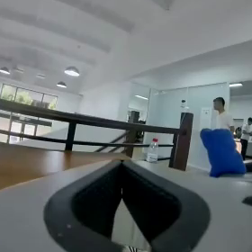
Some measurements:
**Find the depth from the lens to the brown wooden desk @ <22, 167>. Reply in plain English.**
In this image, the depth of the brown wooden desk @ <22, 167> is roughly 0.55 m.

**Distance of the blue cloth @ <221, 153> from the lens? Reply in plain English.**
From the viewpoint of this photo, the blue cloth @ <221, 153> is 0.16 m away.

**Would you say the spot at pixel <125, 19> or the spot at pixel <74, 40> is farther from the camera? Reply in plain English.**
Comparing the spot at pixel <74, 40> and the spot at pixel <125, 19>, the more distant object is the spot at pixel <74, 40>.

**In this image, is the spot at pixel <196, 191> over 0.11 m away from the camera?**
No.

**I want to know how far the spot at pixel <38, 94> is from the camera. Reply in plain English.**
From the lens, the spot at pixel <38, 94> is about 5.13 m away.

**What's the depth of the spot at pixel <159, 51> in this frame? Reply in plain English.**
The spot at pixel <159, 51> sits 2.43 m from the camera.

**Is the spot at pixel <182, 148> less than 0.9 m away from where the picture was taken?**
No.

